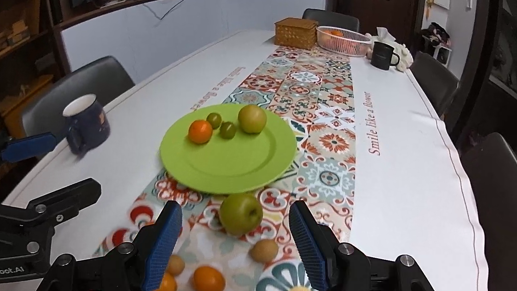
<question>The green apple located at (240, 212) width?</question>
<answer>Side to side, the width of the green apple located at (240, 212) is about 0.048 meters.</answer>
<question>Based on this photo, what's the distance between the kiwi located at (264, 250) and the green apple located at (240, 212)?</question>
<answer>In the real scene, the kiwi located at (264, 250) and the green apple located at (240, 212) are separated by 0.048 meters, point to point.</answer>
